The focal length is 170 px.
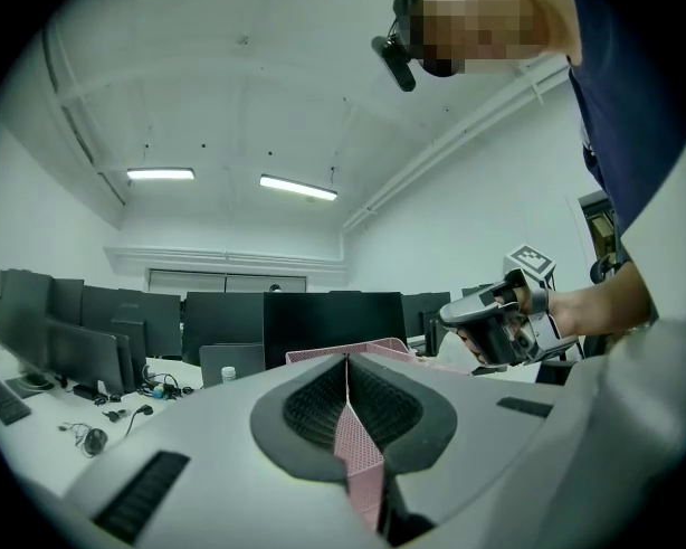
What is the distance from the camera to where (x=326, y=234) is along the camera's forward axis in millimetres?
3644

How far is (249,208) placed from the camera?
2987 mm

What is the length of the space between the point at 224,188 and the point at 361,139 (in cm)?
240.6

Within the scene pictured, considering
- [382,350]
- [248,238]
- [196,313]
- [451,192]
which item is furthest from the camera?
[248,238]

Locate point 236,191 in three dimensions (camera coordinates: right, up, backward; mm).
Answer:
(-1916, 1484, -2548)

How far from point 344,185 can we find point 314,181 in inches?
22.10

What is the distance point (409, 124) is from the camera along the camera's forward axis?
1683 millimetres

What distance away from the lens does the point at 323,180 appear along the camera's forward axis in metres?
2.768

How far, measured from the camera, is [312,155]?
7.307 feet

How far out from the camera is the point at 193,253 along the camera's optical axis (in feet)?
7.602

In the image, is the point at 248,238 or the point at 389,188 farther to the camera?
the point at 248,238

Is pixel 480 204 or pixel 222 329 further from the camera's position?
pixel 480 204

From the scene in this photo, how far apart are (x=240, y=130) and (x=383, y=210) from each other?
2631mm

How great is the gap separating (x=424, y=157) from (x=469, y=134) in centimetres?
61.1

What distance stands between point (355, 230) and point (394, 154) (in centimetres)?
182.1

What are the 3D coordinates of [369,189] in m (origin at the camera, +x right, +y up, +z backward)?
(0.512, 1.657, -3.052)

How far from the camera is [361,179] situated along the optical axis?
278.7 centimetres

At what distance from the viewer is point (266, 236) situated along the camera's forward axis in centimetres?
306.4

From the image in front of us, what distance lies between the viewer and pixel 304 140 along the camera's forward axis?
1.939 meters

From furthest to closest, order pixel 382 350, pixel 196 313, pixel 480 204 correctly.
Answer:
pixel 480 204, pixel 196 313, pixel 382 350

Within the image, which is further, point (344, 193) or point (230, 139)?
point (344, 193)

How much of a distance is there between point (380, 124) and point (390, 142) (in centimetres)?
34.6

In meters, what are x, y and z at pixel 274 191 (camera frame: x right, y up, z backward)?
(-1.244, 1.498, -2.743)
